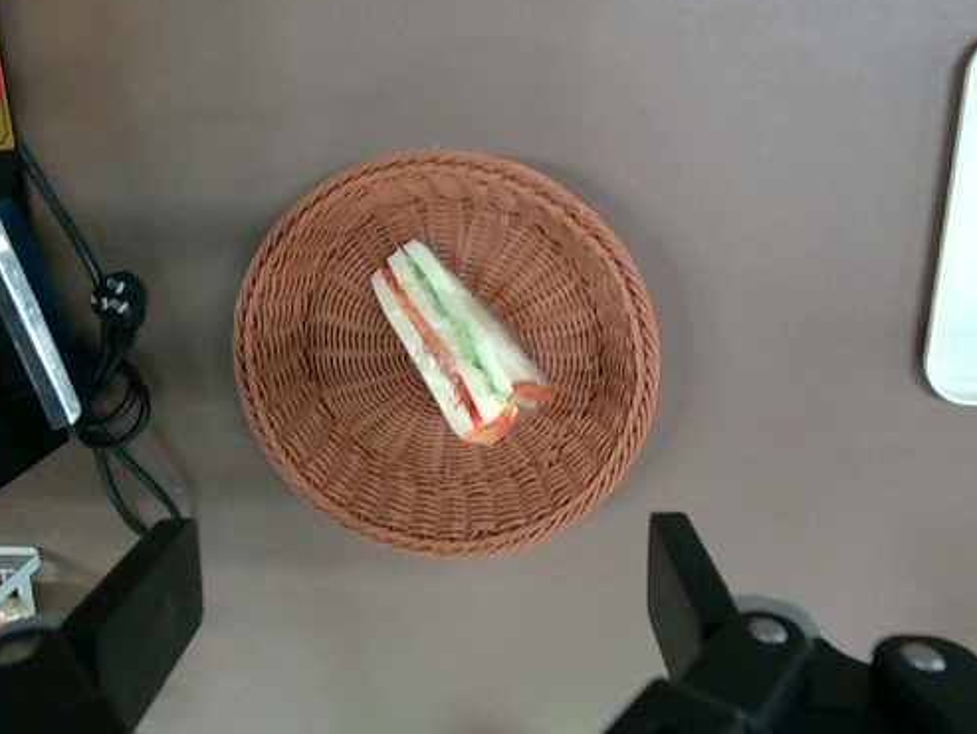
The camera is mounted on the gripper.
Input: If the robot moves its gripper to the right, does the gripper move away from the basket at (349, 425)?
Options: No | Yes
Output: Yes
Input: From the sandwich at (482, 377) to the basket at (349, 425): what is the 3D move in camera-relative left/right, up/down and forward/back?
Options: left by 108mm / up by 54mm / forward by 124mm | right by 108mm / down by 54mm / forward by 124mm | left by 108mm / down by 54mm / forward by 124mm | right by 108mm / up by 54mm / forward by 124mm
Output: left by 108mm / down by 54mm / forward by 124mm
